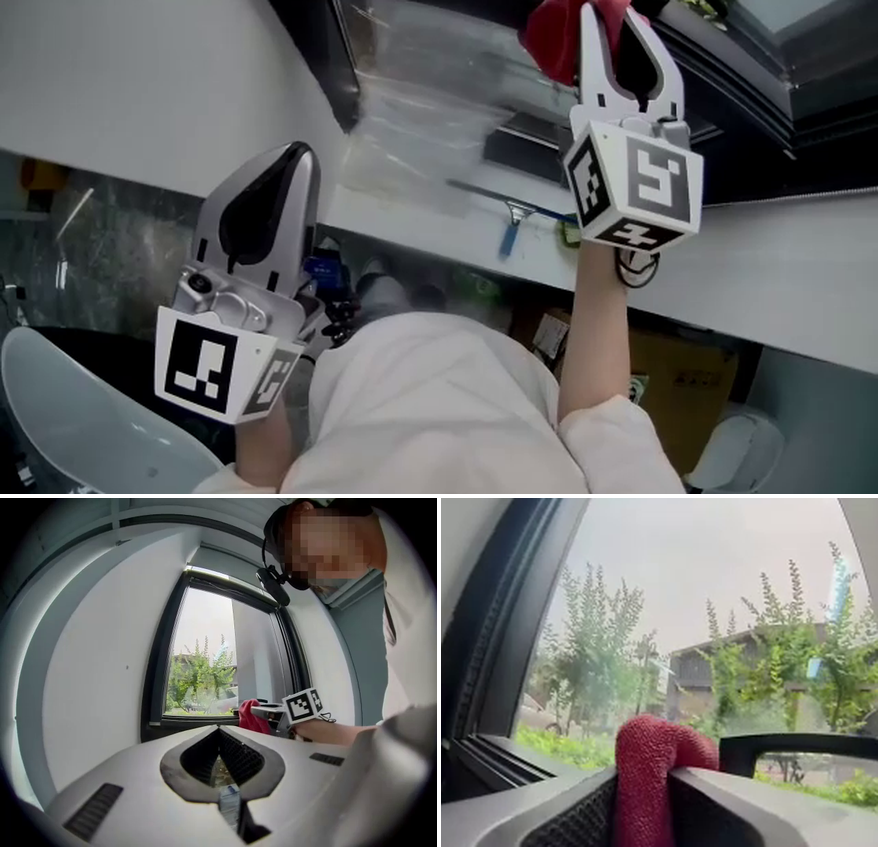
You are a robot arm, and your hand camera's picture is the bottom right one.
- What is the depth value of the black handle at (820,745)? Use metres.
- about 0.140 m
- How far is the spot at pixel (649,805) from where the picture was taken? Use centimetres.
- about 9.4 cm
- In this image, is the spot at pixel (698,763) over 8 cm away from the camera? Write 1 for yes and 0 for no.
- 1
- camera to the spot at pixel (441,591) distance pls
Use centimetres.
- about 26.2 cm
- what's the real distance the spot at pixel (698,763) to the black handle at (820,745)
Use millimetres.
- about 88 mm
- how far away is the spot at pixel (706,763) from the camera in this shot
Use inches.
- about 4.5 in
